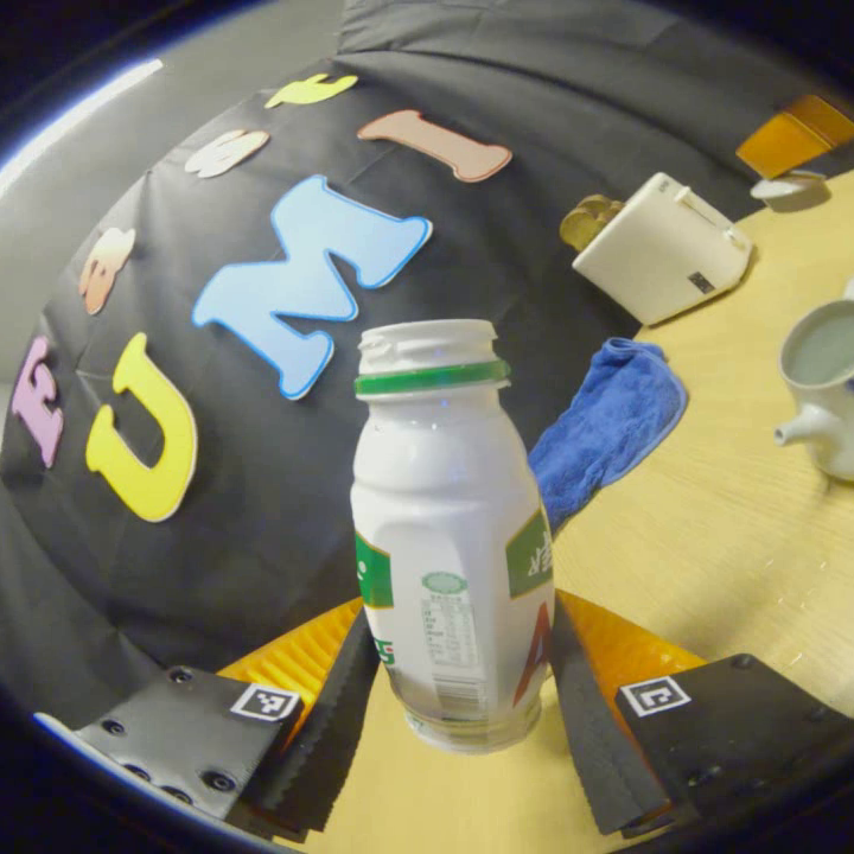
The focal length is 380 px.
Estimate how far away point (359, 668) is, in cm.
9.2
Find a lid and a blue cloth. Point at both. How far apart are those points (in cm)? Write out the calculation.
Lid: at (427, 354), depth ≈ 8.4 cm
Blue cloth: at (617, 422), depth ≈ 37.9 cm
Gap across the image ≈ 18.2 cm
Depth gap = 37.9 - 8.4 = 29.5 cm
Straight-line distance = sqrt(gap across the image^2 + depth gap^2) = sqrt(18.2^2 + 29.5^2) = 34.7 cm
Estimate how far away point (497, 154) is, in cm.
51.1
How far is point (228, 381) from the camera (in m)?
0.582
